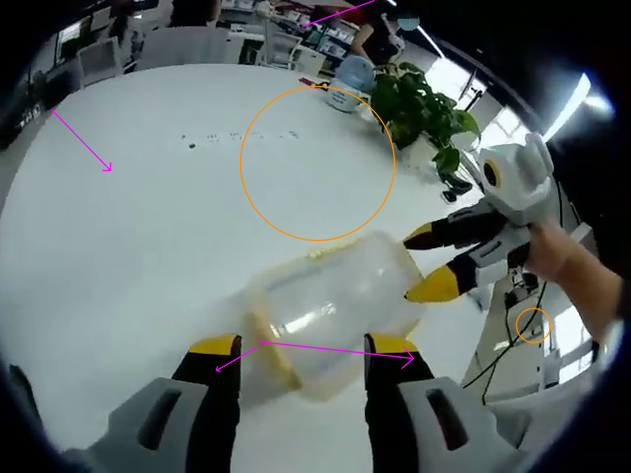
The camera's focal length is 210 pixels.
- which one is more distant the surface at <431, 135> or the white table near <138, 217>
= surface at <431, 135>
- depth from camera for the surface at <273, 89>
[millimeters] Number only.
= 516
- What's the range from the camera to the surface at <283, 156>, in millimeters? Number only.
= 341
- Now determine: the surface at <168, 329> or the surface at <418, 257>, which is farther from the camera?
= surface at <418, 257>
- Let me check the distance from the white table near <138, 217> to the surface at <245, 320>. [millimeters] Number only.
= 175
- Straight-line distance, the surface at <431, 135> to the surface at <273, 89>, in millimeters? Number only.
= 489
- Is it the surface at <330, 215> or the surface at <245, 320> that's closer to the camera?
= surface at <245, 320>
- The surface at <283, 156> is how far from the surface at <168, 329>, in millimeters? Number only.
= 311
